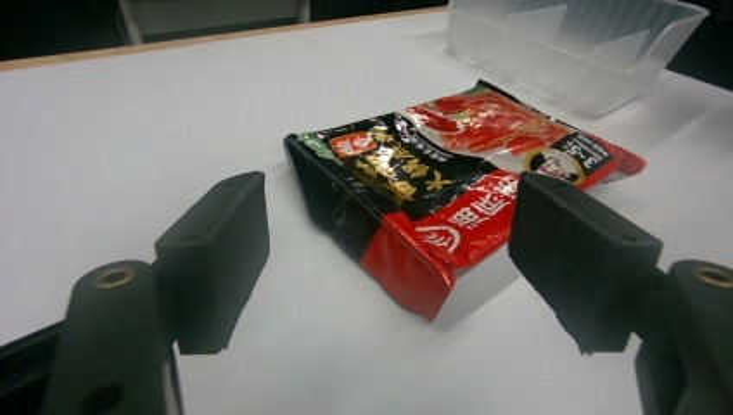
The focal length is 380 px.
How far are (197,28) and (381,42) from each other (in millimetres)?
1443

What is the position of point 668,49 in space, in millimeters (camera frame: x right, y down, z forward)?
(294, -155, 363)

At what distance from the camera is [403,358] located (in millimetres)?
174

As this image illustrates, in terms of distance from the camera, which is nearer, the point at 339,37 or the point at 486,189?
the point at 486,189

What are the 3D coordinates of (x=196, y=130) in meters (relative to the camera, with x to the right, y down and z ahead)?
(-0.134, -0.061, 0.295)

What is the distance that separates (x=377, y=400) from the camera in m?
0.159

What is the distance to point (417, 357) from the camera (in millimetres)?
175

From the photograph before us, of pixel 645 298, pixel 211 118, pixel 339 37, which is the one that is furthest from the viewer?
pixel 339 37

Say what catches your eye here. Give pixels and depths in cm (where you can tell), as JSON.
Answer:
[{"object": "bin", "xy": [580, 47]}, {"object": "packet", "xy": [450, 185], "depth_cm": 24.4}]

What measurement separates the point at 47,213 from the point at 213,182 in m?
0.092

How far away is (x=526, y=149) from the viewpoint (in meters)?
0.262

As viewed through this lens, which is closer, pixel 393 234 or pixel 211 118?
pixel 393 234

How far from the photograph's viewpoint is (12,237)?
200 millimetres

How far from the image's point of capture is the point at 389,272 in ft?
0.649

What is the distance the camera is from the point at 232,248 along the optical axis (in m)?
0.081

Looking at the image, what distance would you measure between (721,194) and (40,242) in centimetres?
48.0

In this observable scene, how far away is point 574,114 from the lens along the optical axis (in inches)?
15.28

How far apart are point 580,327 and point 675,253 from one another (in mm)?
233
